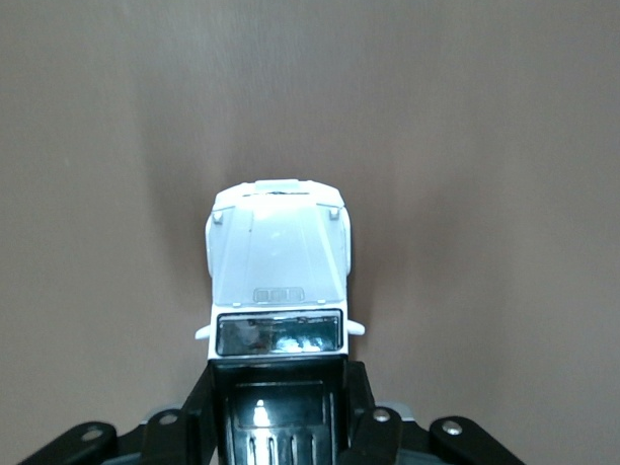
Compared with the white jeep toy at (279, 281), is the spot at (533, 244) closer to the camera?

No

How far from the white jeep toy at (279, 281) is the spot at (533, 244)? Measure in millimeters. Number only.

107

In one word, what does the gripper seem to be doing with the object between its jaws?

Grasping

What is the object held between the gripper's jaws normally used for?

Playing

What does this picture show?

A white toy vehicle with a black roof sits between the black jaws of a gripper above a plain greyish-brown surface.

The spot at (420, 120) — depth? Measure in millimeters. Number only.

149

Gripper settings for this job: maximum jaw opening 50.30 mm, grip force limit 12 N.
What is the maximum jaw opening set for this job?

50.30 mm

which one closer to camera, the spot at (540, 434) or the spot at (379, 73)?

spot at (379, 73)

